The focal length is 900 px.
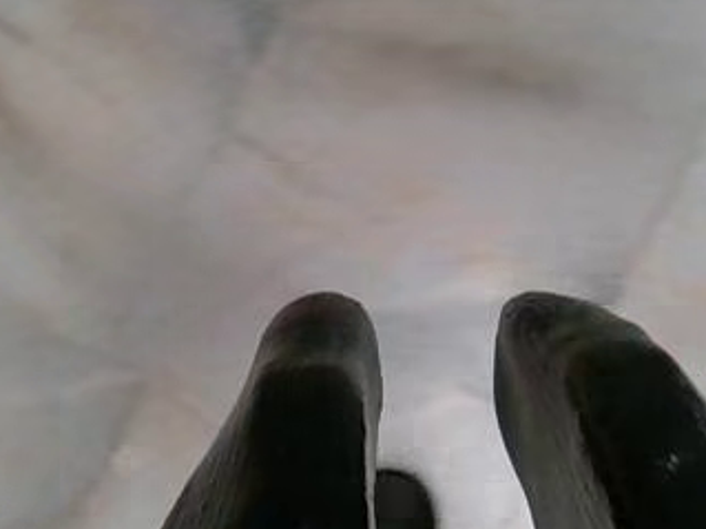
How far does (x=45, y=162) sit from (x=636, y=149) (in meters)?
0.453

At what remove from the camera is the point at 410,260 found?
0.666 meters

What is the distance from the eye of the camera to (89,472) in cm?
64.9

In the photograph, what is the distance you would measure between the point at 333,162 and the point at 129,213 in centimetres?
16.0

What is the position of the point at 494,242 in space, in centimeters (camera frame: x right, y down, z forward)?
(10.5, -1.5, 66.6)

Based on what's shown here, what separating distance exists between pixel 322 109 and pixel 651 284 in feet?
0.917

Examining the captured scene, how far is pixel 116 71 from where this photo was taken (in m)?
0.702

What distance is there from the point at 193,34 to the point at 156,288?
0.671ft

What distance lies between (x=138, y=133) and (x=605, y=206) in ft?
1.182

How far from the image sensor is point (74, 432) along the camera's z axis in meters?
0.654

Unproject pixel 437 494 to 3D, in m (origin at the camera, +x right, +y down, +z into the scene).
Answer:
(0.060, 0.165, 0.637)

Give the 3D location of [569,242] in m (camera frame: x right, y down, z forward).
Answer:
(0.161, -0.015, 0.665)

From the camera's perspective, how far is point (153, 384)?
2.160ft

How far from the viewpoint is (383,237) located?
2.194 ft

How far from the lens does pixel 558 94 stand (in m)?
0.684

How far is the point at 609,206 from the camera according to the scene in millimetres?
669

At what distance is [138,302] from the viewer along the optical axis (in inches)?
26.31
